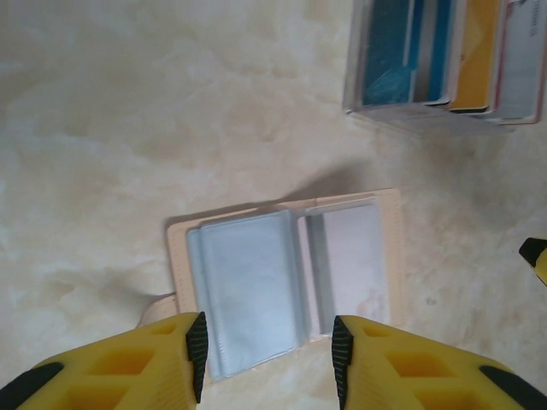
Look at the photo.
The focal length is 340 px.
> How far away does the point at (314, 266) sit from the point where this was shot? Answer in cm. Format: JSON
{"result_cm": 24.2}
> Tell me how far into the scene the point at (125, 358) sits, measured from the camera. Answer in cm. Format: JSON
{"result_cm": 7.0}
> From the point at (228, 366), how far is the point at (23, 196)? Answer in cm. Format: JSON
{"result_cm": 15.1}
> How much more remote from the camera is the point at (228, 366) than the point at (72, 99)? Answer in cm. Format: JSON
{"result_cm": 4.6}
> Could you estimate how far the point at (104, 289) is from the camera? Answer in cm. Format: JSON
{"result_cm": 17.8}
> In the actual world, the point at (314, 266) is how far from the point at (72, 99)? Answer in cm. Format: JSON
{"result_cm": 18.0}
